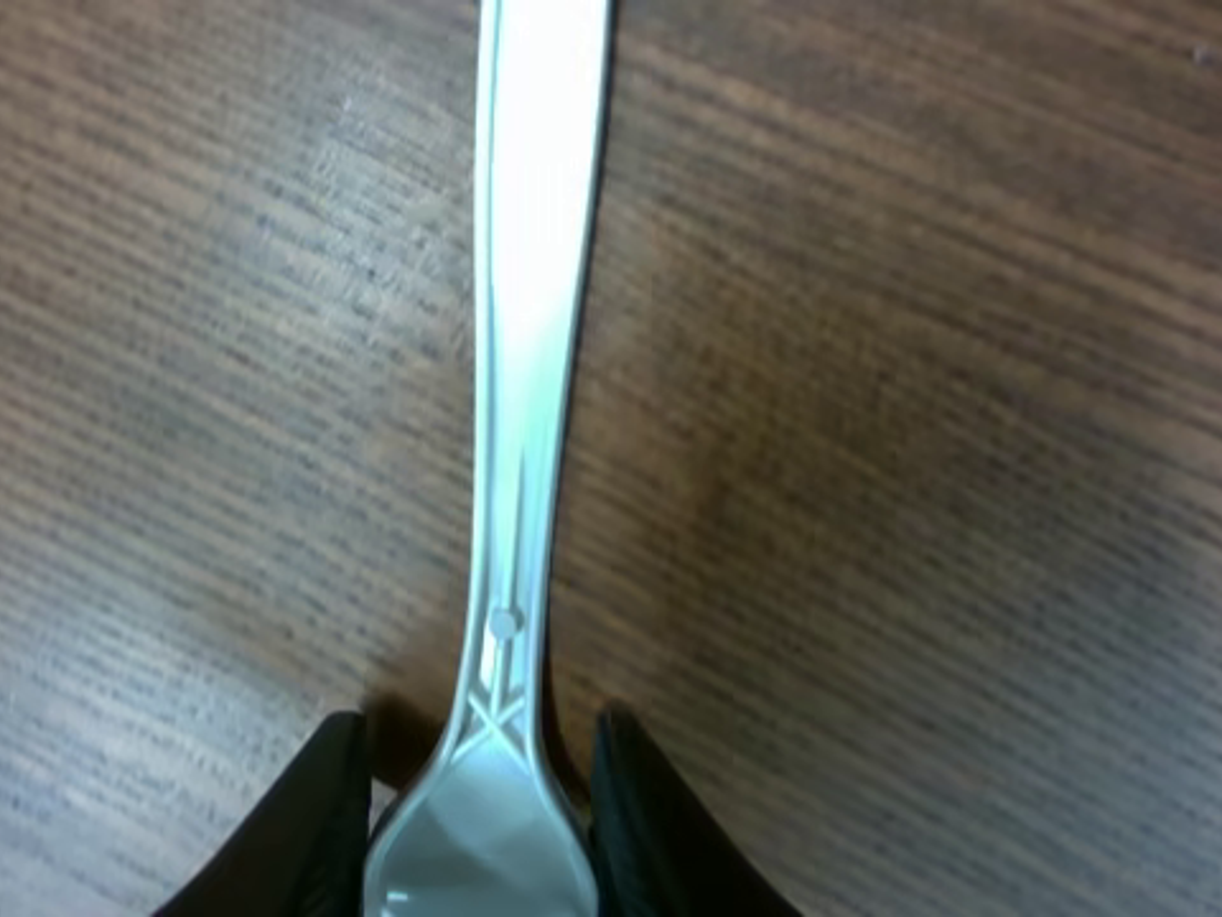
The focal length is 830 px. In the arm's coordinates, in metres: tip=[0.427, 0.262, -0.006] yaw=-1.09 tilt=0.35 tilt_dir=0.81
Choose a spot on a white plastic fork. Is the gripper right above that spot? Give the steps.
White plastic fork: at (474, 854)
Where the gripper would land: (483, 747)
Offset right in the image ≈ -0.001 m
Offset up in the image ≈ -0.013 m
Image right, in the arm's axes = (cos(yaw), sin(yaw)) = (cos(-1.09), sin(-1.09)) = (0.462, -0.887)
Image up, in the arm's axes = (-sin(yaw), cos(yaw)) = (0.887, 0.462)
Move = offset right × image right + offset up × image up = -0.001 × (0.462, -0.887) + (-0.013) × (0.887, 0.462) = (-0.012, -0.005) m
New position = tip + move = (0.427, 0.262) + (-0.012, -0.005) = (0.415, 0.257) m
Distance to move = √((-0.012)² + (-0.005)²) = 0.013 m
Lined up (within 0.02 m)? 0.013 < 0.02, so yes
